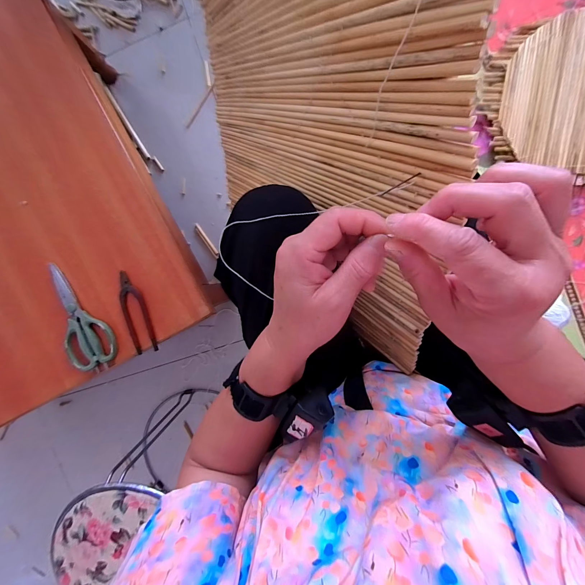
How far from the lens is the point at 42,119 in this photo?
1.663ft

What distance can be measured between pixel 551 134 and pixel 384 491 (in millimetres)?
781

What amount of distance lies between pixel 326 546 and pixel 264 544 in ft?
0.147

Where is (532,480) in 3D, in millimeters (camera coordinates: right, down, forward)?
(181, 142, 209)

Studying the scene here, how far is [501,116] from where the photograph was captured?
1.969ft

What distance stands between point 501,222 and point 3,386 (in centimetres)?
83.6

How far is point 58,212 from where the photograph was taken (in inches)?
20.71

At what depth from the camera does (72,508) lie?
18.93 inches

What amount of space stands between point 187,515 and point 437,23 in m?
0.402

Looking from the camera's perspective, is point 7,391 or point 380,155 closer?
point 380,155

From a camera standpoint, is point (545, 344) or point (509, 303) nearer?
point (509, 303)

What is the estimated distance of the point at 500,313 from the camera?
0.149 meters

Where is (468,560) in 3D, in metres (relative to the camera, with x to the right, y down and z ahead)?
(0.101, 0.154, 0.160)

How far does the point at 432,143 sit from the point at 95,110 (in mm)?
577

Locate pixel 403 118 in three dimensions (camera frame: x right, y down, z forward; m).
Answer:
(0.082, -0.129, 0.206)

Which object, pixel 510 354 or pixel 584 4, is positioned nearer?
pixel 510 354

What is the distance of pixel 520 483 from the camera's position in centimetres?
20.6

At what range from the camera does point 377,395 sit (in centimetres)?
32.8

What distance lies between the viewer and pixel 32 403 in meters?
0.568

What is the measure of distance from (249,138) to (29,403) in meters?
0.681

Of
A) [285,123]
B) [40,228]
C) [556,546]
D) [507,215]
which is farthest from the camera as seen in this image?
[40,228]

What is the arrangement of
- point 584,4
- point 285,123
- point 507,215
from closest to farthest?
point 507,215
point 285,123
point 584,4

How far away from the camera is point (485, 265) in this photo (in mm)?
139
